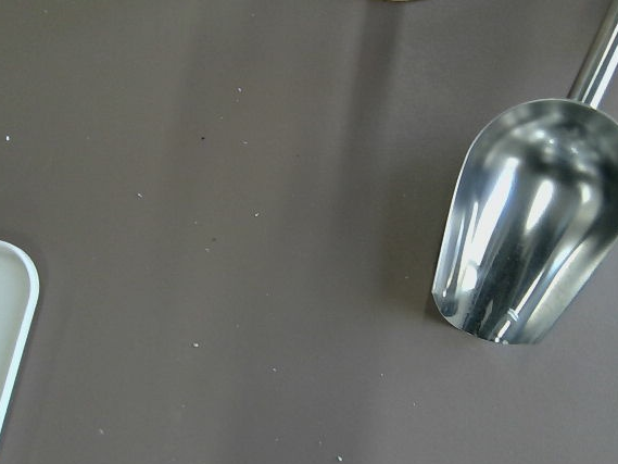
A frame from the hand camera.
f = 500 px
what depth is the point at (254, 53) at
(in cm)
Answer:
36 cm
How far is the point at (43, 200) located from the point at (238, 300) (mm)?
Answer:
162 mm
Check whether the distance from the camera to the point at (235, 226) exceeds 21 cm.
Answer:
yes
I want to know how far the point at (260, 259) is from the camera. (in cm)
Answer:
34 cm
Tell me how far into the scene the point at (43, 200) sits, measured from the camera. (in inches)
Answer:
14 in
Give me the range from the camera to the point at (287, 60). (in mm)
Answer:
358 mm
